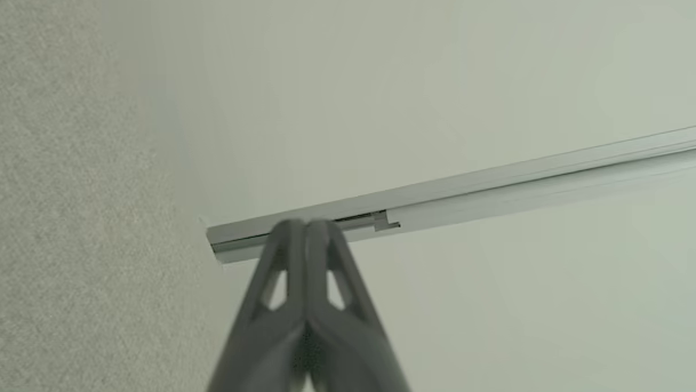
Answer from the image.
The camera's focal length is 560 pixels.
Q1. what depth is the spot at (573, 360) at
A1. Approximately 0.830 m.

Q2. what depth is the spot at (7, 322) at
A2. Approximately 0.202 m.

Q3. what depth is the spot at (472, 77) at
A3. Approximately 0.663 m.

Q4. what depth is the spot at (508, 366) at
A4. Approximately 0.842 m.

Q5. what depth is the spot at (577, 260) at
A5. Approximately 0.760 m.

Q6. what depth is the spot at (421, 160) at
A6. Approximately 0.710 m.

